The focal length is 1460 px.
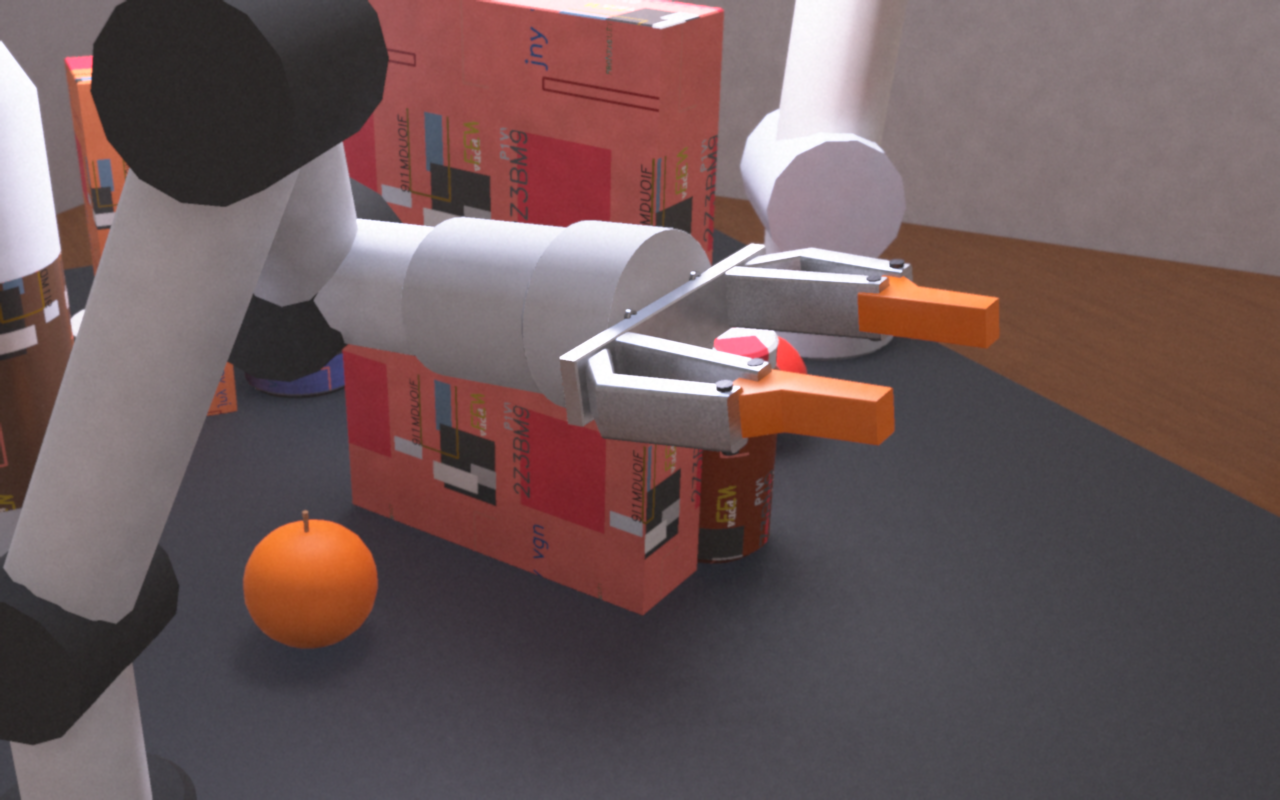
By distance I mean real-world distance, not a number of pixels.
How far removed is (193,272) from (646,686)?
13.01 inches

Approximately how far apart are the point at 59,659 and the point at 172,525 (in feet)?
1.069

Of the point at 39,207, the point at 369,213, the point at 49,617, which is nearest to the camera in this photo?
the point at 49,617

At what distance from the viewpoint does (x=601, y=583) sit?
71.9 centimetres

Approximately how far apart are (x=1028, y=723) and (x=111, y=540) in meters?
0.398

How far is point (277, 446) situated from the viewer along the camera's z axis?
0.864 meters

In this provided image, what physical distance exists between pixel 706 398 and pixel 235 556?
1.494ft

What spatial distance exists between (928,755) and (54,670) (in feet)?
1.158

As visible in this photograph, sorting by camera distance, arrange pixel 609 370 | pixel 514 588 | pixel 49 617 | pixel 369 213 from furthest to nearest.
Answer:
pixel 514 588 → pixel 369 213 → pixel 49 617 → pixel 609 370

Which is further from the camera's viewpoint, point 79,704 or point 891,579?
point 891,579

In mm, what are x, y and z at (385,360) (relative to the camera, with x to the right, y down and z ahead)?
(-130, -20, 749)

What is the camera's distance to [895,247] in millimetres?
4010

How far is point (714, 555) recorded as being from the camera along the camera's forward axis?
0.748 m

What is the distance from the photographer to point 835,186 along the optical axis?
95.4 cm

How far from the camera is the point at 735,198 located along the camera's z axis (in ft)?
14.358

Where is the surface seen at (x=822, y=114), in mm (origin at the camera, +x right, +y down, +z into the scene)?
(119, -186, 951)

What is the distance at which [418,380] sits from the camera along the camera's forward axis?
0.740 m

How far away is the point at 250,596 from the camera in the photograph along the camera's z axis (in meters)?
0.660

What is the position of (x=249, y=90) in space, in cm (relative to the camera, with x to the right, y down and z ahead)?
(-9.7, -7.7, 36.4)

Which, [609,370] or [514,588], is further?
[514,588]

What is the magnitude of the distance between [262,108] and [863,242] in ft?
2.149

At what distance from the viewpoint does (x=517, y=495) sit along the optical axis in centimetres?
73.0

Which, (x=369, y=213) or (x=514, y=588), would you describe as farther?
(x=514, y=588)
